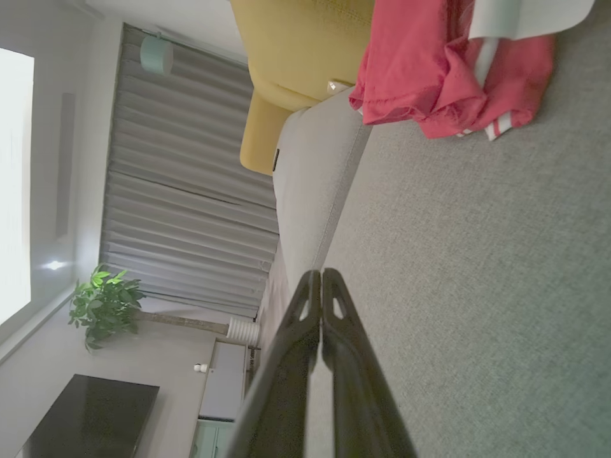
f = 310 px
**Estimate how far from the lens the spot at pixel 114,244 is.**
3917 millimetres

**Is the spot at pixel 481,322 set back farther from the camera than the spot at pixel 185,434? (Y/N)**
N

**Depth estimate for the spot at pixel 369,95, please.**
240 millimetres

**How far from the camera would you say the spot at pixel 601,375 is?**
99 millimetres

